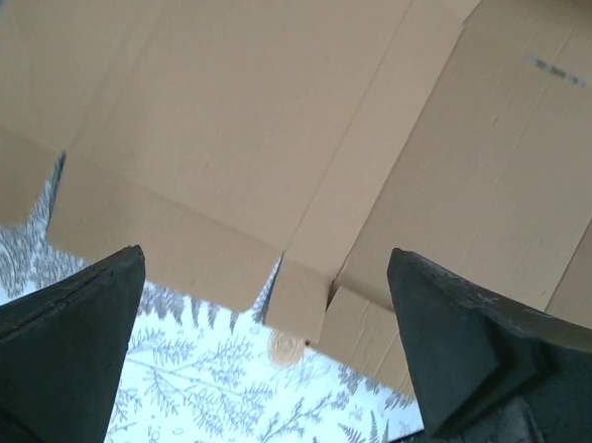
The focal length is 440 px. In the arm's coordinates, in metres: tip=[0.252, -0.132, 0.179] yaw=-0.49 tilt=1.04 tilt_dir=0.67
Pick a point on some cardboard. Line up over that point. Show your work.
Cardboard: pixel (323, 111)
Going straight down, the gripper lands at: (127, 242)
Error right in the picture ≈ 0.144 m
Error up in the picture ≈ 0.104 m
Picture right, in the arm's axes = (cos(yaw), sin(yaw)) = (cos(-0.49), sin(-0.49)) = (0.882, -0.471)
Picture up, in the arm's axes = (-sin(yaw), cos(yaw)) = (0.471, 0.882)
Move = error right · picture right + error up · picture up = 0.144 · (0.882, -0.471) + 0.104 · (0.471, 0.882) = (0.176, 0.024) m
Target = tip + move = (0.252, -0.132) + (0.176, 0.024) = (0.428, -0.108) m
Distance to move = √(0.176² + 0.024²) = 0.178 m
Lined up to begin with (within 0.02 m)? 0.178 ≥ 0.02, so no
